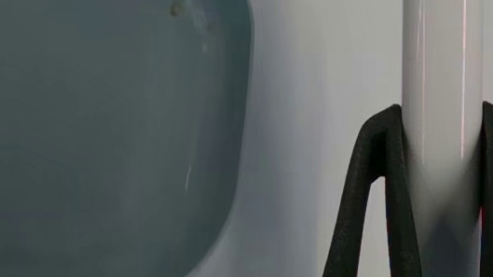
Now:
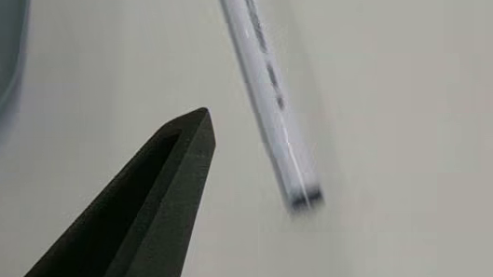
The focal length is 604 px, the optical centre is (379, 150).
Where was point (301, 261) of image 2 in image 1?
out of view
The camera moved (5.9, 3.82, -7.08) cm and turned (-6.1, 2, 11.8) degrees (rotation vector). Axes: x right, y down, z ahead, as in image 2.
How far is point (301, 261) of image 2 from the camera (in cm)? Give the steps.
Match in image 1: out of view, so can't triangulate
Depth ≈ 23.1 cm
